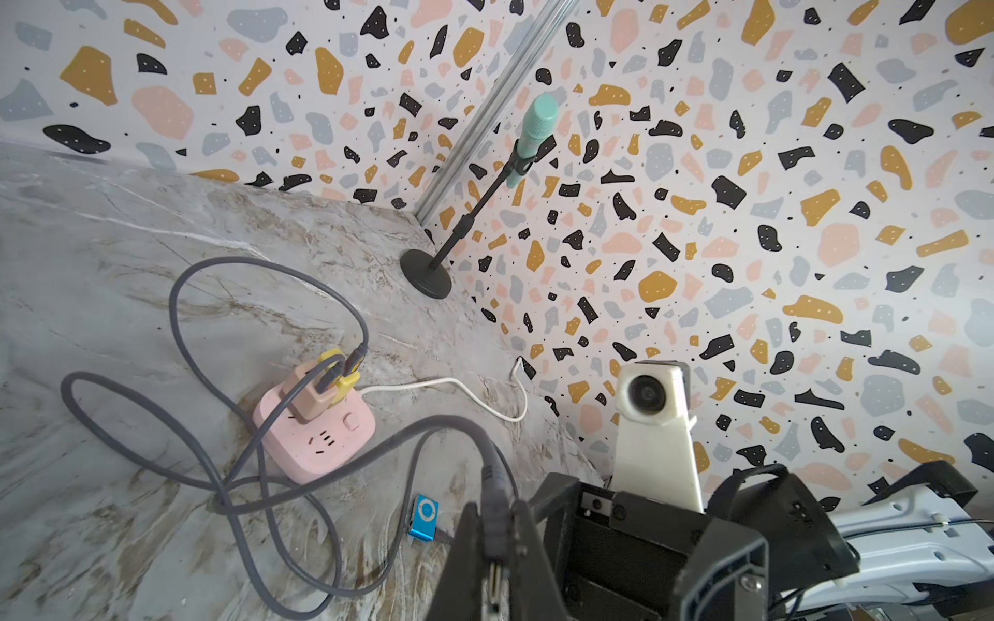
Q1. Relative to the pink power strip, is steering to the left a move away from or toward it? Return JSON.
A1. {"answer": "toward"}

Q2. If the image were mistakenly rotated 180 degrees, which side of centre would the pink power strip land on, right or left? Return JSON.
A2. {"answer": "right"}

